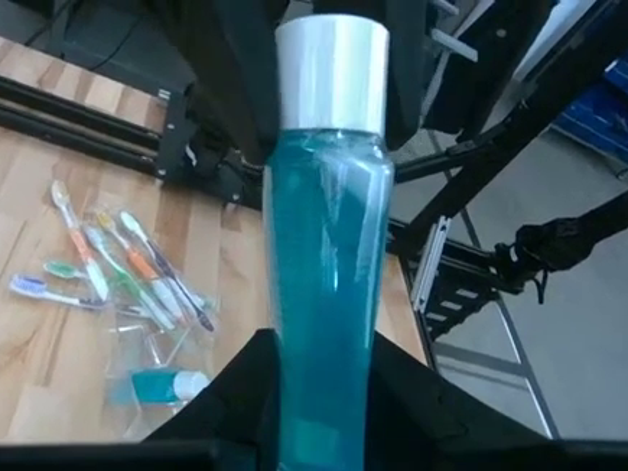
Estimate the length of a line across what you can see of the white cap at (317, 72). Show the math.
Physical size ≈ 1.9 cm
Opposite edges: (278, 71), (385, 76)
Size in the image = √((385 − 278)² + (76 − 71)²) = 107 px
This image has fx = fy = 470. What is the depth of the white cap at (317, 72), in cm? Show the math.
Depth = focal length × physical size ÷ size in the image = 470 × 1.9 ÷ 107 = 8.3 cm
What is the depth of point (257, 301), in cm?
59.0
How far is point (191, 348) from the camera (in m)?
0.503
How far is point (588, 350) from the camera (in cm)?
243.6
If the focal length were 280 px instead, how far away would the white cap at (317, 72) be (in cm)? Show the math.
Depth = focal length × physical size ÷ size in the image = 280 × 1.9 ÷ 107 = 5.0 cm
